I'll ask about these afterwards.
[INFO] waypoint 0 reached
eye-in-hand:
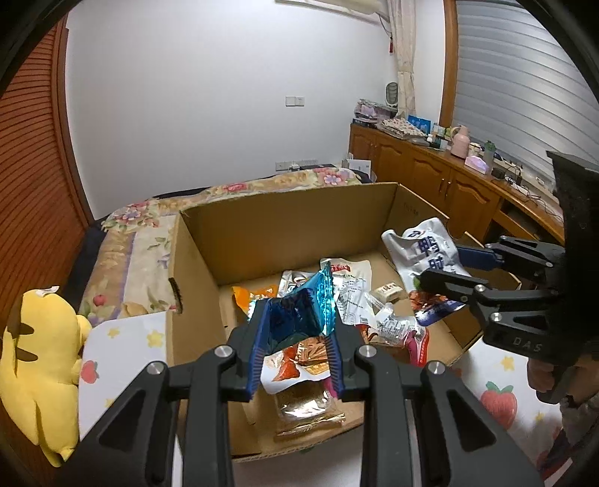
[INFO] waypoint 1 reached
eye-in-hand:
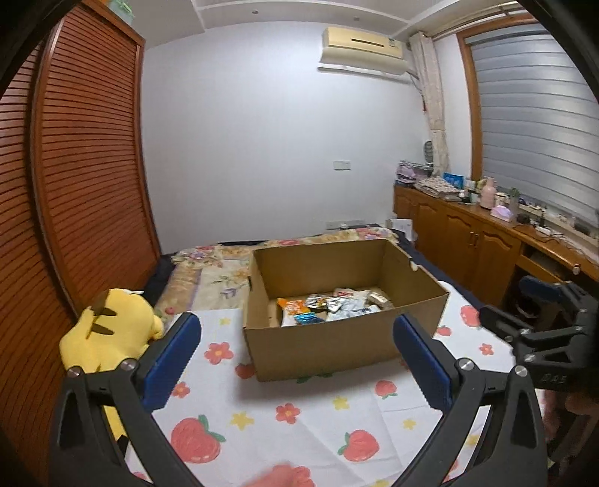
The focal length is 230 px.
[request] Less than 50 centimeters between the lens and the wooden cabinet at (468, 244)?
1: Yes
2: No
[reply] 2: No
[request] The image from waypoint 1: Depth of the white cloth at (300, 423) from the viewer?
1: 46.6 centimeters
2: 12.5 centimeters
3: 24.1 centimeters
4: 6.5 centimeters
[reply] 3: 24.1 centimeters
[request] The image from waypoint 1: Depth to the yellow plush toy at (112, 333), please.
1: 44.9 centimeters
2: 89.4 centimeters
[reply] 1: 44.9 centimeters
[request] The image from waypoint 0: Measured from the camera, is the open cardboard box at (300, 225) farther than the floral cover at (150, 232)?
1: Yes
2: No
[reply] 2: No
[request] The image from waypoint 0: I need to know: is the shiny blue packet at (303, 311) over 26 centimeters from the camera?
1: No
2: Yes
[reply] 1: No
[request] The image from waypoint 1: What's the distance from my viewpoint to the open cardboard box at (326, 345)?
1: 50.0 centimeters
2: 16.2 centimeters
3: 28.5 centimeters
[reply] 3: 28.5 centimeters
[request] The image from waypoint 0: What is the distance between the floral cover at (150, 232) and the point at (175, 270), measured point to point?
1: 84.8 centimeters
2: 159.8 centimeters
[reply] 1: 84.8 centimeters
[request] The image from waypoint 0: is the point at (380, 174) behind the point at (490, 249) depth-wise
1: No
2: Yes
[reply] 2: Yes
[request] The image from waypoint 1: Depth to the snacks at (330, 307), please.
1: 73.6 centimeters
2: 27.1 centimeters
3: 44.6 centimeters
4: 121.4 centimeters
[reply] 3: 44.6 centimeters
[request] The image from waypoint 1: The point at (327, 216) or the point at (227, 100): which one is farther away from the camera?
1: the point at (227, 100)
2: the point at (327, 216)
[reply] 2: the point at (327, 216)
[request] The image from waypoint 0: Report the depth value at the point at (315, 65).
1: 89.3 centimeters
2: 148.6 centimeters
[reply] 2: 148.6 centimeters
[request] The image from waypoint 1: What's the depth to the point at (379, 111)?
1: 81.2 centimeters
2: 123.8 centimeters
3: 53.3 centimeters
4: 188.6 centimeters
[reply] 4: 188.6 centimeters
